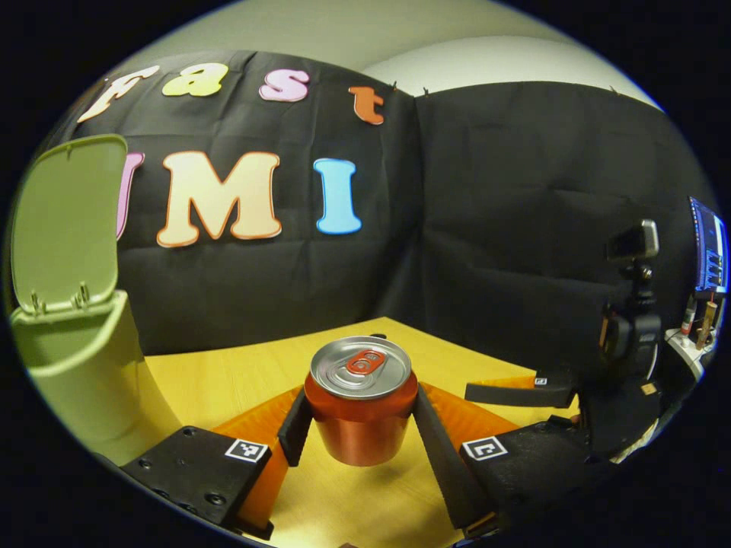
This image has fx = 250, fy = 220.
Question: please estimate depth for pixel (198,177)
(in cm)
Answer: 47.5

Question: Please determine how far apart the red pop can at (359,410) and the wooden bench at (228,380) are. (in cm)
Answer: 48.1

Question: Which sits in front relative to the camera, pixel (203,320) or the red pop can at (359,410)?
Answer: red pop can at (359,410)

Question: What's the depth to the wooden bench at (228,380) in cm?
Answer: 42.5

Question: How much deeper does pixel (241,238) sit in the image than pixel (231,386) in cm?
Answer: 17.3

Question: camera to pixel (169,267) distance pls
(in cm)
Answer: 46.7

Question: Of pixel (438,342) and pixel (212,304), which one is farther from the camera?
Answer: pixel (438,342)

